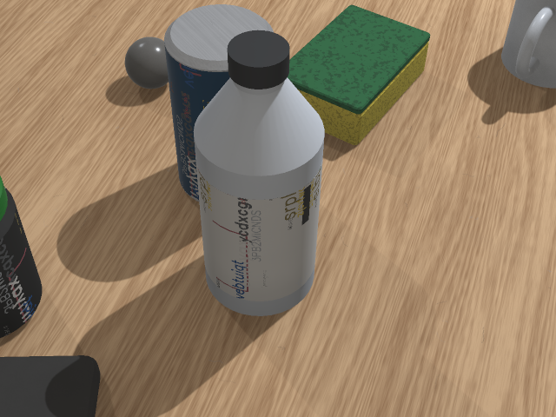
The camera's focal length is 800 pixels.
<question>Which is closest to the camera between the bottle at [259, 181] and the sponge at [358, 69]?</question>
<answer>bottle</answer>
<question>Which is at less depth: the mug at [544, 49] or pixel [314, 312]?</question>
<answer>pixel [314, 312]</answer>
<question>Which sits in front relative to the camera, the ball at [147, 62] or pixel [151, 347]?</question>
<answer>pixel [151, 347]</answer>
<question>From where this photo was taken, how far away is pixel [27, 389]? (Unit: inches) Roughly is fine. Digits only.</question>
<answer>17</answer>
